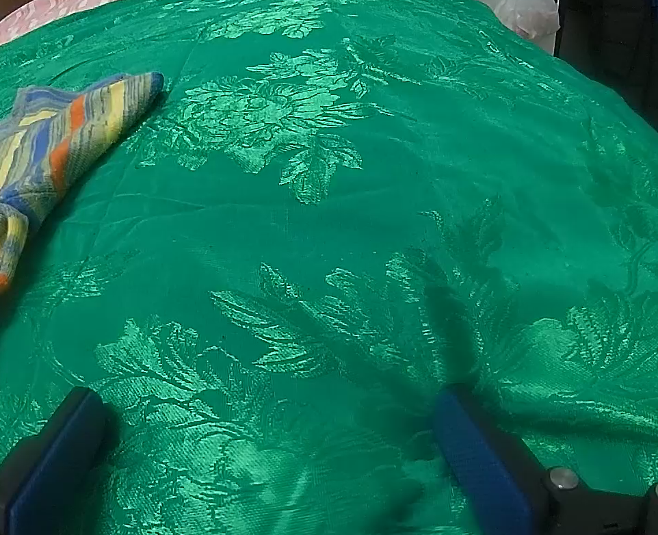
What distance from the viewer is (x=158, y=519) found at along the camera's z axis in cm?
8.2

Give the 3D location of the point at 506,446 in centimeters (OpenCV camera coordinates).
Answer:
(3.9, 3.8, 7.9)

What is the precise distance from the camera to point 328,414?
0.104 m

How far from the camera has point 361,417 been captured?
0.103 meters

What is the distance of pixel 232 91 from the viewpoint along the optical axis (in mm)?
235

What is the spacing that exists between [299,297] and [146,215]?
80mm

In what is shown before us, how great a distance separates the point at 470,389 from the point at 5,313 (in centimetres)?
16.4

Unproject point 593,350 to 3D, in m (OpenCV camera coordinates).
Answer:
(0.080, 0.024, 0.106)

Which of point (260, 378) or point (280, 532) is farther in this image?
point (260, 378)

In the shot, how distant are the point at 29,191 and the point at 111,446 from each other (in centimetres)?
13.3

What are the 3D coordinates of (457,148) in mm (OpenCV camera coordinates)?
(59, -52, 177)

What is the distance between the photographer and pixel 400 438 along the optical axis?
9.9 cm

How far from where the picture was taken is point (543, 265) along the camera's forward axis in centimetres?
13.1

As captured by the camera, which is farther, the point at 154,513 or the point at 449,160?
the point at 449,160

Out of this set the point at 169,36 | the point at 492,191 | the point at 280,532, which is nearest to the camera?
the point at 280,532

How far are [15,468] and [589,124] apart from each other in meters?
0.278

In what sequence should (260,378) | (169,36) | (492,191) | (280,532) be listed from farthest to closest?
(169,36) → (492,191) → (260,378) → (280,532)

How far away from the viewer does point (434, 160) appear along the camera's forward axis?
0.172 m

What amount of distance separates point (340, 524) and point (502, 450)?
4.0 cm

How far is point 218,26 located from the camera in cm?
35.8

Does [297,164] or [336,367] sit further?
[297,164]

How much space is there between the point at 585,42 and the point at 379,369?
1901mm

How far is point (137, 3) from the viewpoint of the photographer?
636mm
